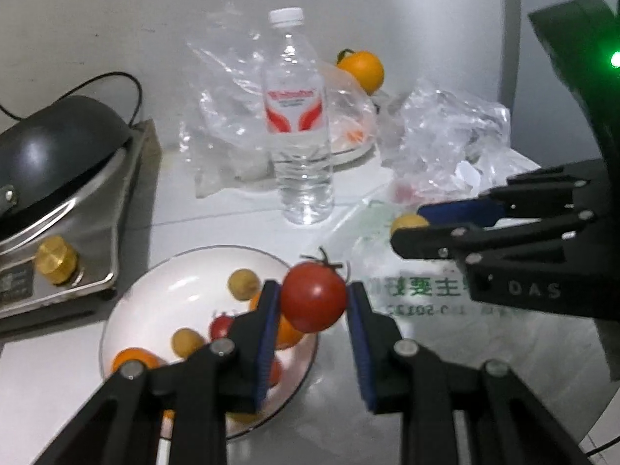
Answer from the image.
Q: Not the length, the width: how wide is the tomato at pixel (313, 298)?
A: 0.025 meters
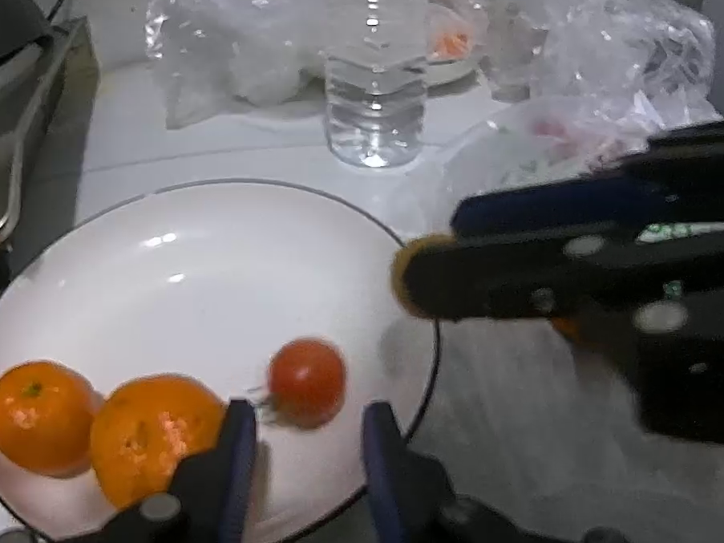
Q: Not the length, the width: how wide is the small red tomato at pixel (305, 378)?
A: 0.026 meters
